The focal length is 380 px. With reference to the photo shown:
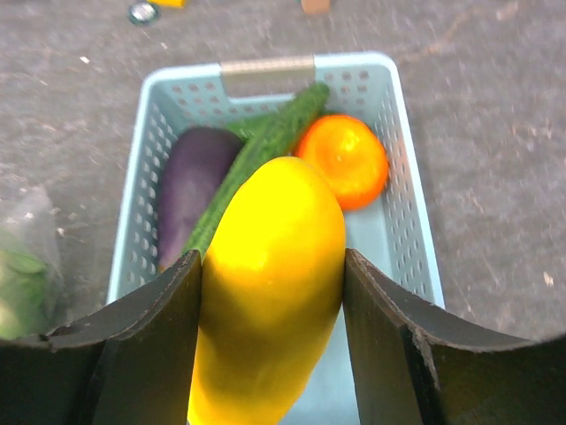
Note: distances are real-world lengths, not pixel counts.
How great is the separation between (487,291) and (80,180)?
1.287ft

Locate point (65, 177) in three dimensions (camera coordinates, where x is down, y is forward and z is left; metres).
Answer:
(-0.036, 0.387, 0.222)

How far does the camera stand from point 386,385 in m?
0.087

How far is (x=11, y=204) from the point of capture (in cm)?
37.3

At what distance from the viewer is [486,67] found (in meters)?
0.410

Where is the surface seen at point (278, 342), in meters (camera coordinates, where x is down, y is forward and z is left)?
(0.043, 0.125, 0.002)

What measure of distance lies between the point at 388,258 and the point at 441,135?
0.143 meters

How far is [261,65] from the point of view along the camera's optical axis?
0.320 m

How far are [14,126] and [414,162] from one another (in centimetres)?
42.6

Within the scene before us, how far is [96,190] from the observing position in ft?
1.240

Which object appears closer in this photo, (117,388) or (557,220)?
(117,388)

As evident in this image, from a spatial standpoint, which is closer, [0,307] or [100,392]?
[100,392]

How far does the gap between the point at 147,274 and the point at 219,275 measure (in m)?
0.186

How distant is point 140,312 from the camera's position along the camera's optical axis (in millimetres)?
85

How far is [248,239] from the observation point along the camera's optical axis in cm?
12.3

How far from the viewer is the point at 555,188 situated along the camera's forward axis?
347 millimetres

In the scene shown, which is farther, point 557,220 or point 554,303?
point 557,220
